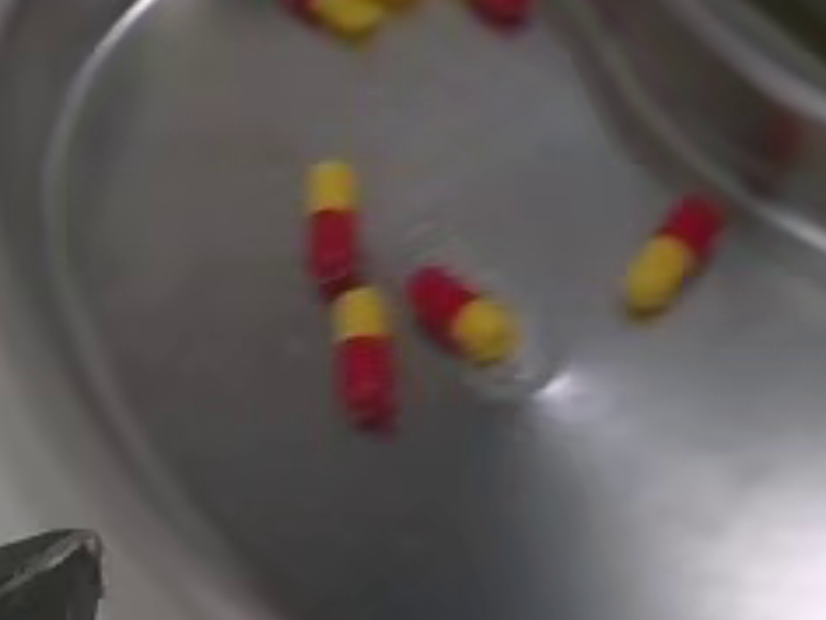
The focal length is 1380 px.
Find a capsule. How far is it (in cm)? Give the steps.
Location: (463, 320)
Endpoints: (407, 284), (511, 349)
Span in pixels = √((511 − 407)² + (349 − 284)²) = 123 px
Real span ≈ 1.9 cm
Distance from the camera = focal length × real span ÷ span in pixels = 1380 × 1.9 ÷ 123 = 21.3 cm
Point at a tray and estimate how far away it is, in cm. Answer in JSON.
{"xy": [673, 558], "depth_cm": 19.0}
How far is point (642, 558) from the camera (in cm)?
19.1
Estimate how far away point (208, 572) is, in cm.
17.6
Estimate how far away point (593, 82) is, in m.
0.224
